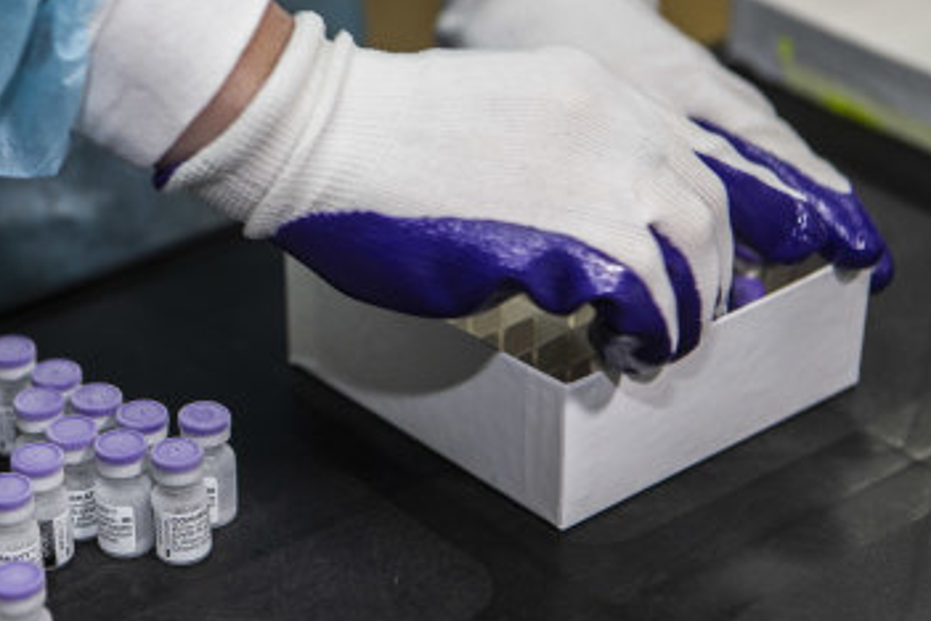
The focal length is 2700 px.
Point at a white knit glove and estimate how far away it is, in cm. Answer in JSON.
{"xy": [425, 160], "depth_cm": 77.1}
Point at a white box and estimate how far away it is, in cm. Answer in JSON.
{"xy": [590, 410], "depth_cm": 77.0}
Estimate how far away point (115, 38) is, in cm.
75.3
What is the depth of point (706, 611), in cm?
74.9
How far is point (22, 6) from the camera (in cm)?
74.1
